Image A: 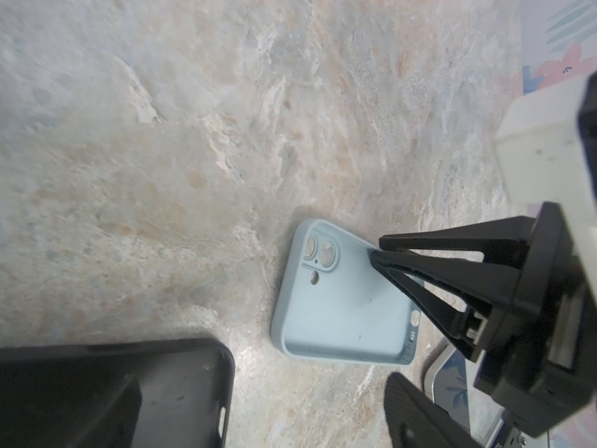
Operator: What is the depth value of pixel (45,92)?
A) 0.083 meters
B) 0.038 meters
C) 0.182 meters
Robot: A
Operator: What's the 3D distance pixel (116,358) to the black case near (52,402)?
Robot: 0.022 meters
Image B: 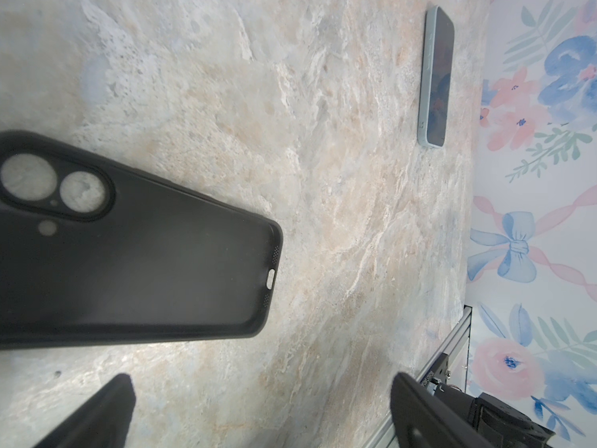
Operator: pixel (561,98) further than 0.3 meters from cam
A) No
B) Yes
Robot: B
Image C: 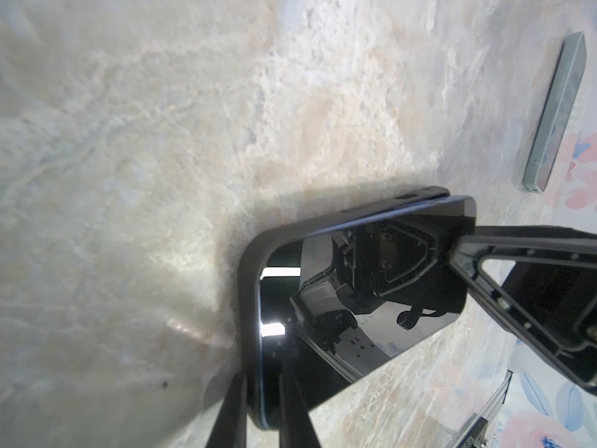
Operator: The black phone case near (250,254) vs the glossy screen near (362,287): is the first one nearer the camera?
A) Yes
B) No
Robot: A
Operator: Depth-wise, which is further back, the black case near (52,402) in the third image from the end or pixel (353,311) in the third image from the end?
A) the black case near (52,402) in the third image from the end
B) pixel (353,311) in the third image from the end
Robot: B
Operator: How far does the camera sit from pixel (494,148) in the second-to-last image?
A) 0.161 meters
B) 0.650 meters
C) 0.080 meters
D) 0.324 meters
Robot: B
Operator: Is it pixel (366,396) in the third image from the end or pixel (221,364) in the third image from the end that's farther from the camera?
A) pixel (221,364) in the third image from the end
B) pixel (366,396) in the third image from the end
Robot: B
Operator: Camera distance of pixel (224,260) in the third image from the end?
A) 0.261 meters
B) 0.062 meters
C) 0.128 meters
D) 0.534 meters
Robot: C
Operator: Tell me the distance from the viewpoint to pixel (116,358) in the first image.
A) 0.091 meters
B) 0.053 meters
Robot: A
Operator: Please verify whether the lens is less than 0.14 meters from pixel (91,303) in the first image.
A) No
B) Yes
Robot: B
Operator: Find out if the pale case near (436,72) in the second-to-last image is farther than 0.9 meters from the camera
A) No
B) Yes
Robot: A
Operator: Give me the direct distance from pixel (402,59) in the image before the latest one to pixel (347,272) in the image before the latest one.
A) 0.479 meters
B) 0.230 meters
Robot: B
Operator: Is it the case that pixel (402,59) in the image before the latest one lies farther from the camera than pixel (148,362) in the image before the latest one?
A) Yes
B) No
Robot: A
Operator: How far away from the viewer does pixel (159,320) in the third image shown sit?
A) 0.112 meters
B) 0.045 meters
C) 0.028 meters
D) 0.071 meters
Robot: D
